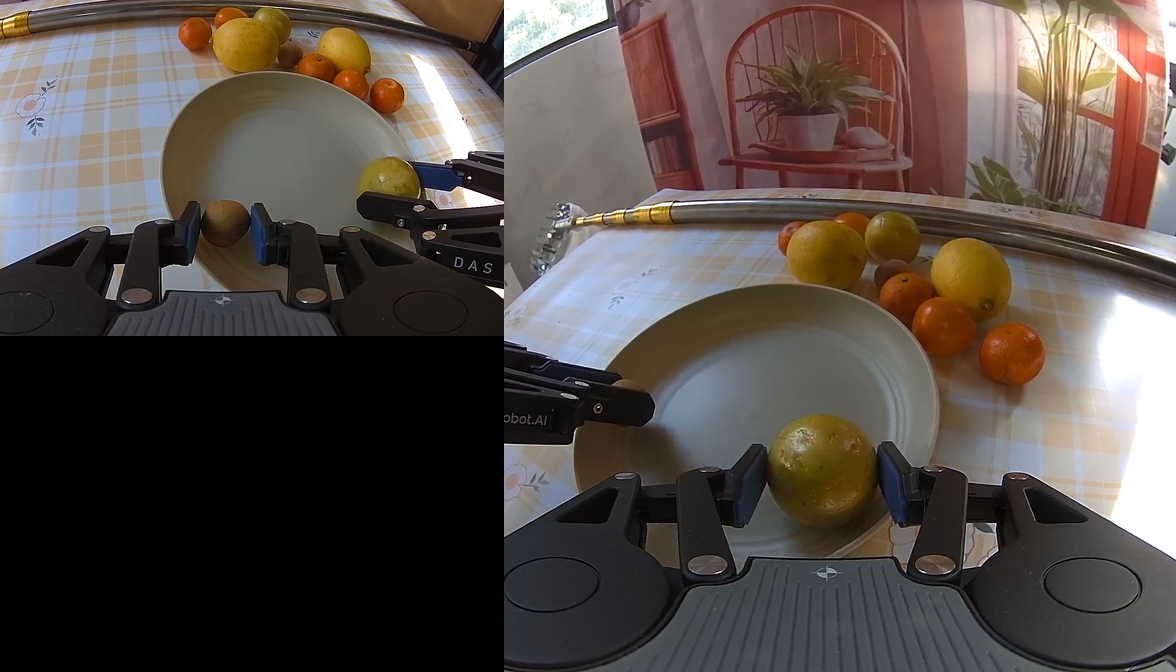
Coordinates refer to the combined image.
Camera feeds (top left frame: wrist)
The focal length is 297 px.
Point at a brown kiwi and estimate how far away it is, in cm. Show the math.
Position in the image: (224, 223)
Endpoints: (225, 200), (225, 247)
Span in pixels = 247 - 200 = 47 px
Actual span: about 2.4 cm
Depth = focal length * actual span / span in pixels = 297 * 2.4 / 47 = 15.2 cm
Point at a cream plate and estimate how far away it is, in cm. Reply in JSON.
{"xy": [280, 140], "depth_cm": 23.2}
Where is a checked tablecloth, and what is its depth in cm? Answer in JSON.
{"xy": [70, 117], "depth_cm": 22.8}
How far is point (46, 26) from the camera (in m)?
0.299
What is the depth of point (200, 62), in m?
0.293
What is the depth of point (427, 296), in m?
0.051
